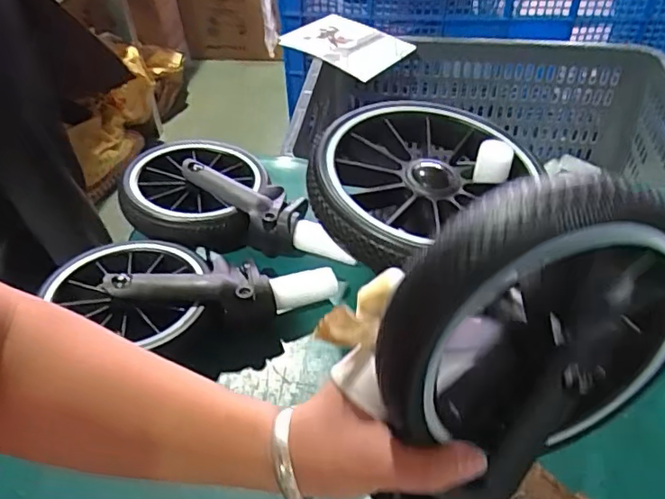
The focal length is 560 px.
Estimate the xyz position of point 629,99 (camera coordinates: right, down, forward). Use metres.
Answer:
(0.511, -0.258, 0.957)

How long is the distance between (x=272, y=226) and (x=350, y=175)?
4.40 inches

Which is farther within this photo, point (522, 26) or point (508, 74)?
point (522, 26)

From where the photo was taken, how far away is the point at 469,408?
0.297 metres

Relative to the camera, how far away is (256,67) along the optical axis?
2.145m

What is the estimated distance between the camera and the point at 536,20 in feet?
3.764

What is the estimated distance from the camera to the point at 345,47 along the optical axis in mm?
986

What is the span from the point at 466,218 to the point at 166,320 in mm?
338

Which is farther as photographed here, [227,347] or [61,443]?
[227,347]

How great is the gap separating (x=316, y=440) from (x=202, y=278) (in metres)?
0.252

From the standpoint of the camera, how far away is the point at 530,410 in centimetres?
29.0

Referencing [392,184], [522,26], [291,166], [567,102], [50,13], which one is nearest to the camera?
[392,184]

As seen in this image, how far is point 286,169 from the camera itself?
2.299 feet

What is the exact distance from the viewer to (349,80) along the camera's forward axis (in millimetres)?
955

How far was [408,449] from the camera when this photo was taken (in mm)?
285

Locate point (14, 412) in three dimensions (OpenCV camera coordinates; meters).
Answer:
(-0.173, 0.089, 0.303)

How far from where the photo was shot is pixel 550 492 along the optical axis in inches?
16.62

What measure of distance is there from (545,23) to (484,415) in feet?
3.566

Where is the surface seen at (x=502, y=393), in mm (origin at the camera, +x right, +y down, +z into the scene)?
(88, 75, 289)

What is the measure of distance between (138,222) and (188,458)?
33.4 centimetres

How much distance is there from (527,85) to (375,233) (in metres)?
0.694

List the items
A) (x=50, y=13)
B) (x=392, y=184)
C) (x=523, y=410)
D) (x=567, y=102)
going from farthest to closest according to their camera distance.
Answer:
(x=567, y=102) → (x=50, y=13) → (x=392, y=184) → (x=523, y=410)

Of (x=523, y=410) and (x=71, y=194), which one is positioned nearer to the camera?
(x=523, y=410)
